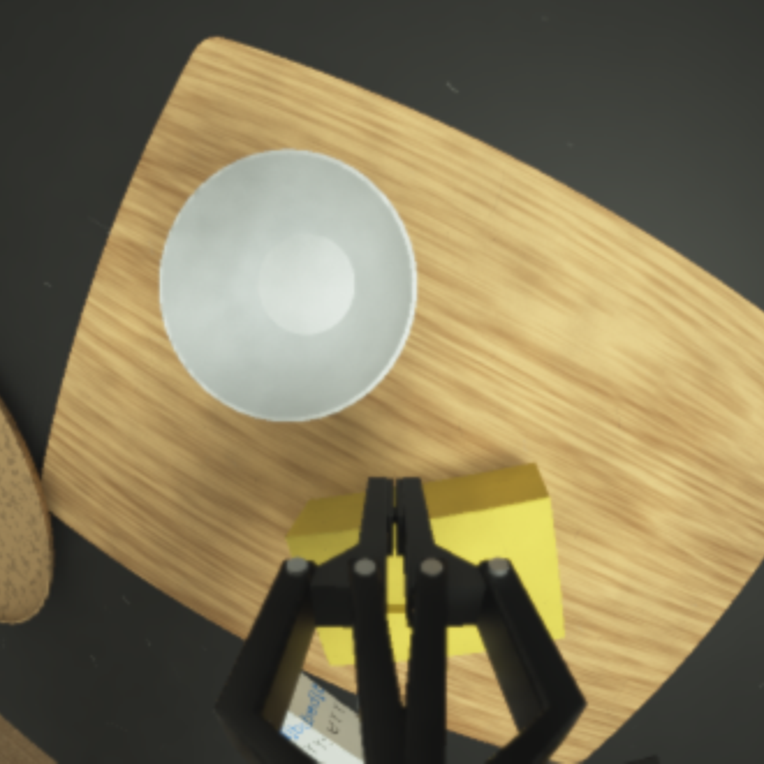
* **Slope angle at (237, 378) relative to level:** 56 degrees
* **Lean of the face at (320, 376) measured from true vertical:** 38 degrees
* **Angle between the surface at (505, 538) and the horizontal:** 0 degrees
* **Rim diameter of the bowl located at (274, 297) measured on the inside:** 9.1 cm
